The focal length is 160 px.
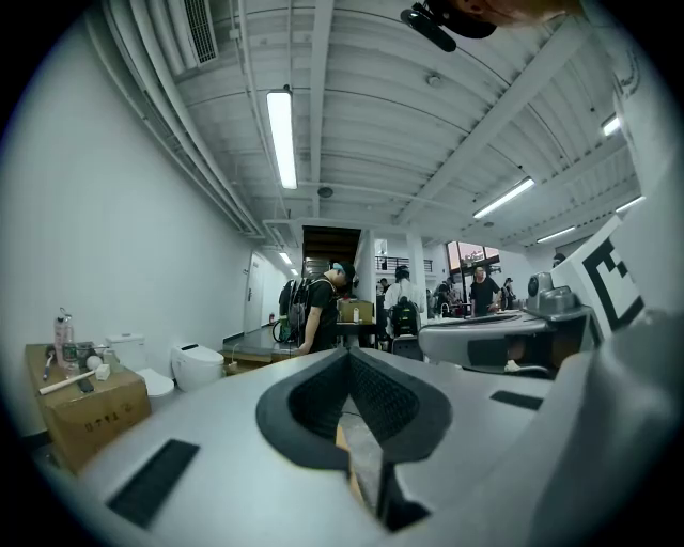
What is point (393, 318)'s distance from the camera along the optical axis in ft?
5.078

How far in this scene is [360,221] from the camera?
2.890m

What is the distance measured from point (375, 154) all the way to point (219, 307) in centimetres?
320.4

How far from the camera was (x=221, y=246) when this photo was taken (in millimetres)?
2283

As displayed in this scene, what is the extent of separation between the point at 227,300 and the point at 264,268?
2.044 meters

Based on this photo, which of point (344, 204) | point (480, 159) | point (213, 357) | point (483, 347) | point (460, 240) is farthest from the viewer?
point (460, 240)

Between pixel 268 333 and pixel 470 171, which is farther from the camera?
pixel 268 333

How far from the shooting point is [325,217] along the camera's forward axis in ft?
9.683

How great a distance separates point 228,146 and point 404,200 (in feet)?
8.858

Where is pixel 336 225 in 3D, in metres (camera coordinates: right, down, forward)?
(-0.179, -0.833, 3.009)

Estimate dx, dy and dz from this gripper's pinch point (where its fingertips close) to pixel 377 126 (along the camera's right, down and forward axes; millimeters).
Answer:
(321, -1517, 1204)

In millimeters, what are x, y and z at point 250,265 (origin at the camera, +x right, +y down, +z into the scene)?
(-2231, -96, 3480)

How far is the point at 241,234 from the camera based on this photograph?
9.587ft

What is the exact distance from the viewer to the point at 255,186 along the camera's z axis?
6.999ft

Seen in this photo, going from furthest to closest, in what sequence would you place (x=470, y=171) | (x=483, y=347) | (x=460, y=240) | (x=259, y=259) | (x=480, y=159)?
(x=259, y=259) > (x=460, y=240) > (x=470, y=171) > (x=480, y=159) > (x=483, y=347)

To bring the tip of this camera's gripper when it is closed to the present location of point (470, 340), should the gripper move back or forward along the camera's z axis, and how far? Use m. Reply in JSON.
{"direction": "back", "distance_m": 0.020}

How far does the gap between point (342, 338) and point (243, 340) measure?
81.77 inches

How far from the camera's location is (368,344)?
2736mm

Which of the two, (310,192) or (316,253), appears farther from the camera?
(316,253)

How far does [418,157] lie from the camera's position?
1.664 meters

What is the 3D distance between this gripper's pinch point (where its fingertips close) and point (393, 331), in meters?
1.637

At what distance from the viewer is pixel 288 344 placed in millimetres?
2814

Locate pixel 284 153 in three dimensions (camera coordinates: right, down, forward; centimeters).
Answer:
(-57.6, -110.6, 128.6)

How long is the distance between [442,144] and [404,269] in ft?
5.129

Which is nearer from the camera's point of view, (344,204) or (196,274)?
(196,274)

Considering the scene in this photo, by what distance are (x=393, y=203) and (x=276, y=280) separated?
4545 mm

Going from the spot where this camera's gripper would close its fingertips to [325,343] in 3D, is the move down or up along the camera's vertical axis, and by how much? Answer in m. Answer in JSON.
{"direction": "down", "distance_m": 0.555}
